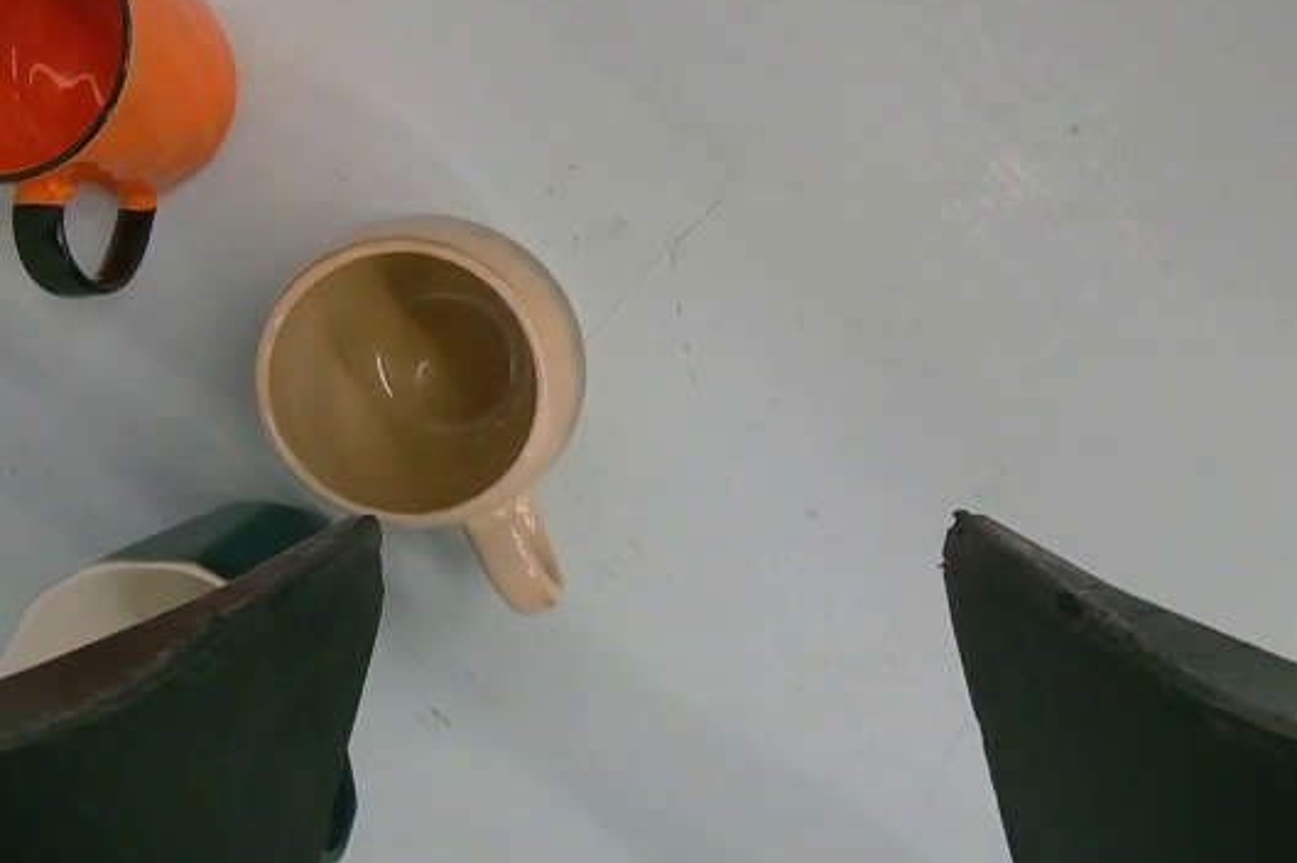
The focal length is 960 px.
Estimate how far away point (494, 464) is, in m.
0.309
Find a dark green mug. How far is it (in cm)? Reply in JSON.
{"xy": [180, 565], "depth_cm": 26.0}
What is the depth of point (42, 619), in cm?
26.2
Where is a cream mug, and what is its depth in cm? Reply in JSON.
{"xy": [425, 349], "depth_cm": 35.9}
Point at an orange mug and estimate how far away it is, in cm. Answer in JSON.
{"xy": [55, 67], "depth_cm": 33.8}
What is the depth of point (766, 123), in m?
0.358
